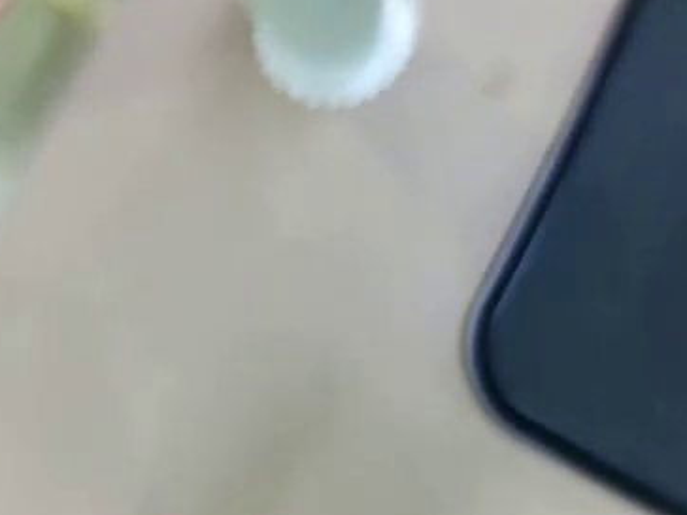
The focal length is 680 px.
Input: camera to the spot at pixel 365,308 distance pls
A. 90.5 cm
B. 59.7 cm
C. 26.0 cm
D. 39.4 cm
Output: D. 39.4 cm
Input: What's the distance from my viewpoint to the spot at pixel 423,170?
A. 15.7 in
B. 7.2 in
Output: A. 15.7 in
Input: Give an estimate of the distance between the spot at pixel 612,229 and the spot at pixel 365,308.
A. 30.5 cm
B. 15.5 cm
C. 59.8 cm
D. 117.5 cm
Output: B. 15.5 cm
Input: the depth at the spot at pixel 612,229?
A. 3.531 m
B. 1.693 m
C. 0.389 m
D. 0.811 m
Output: C. 0.389 m
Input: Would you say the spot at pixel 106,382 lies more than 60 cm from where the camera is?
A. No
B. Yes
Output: A. No
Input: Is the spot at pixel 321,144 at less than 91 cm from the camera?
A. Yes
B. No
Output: A. Yes
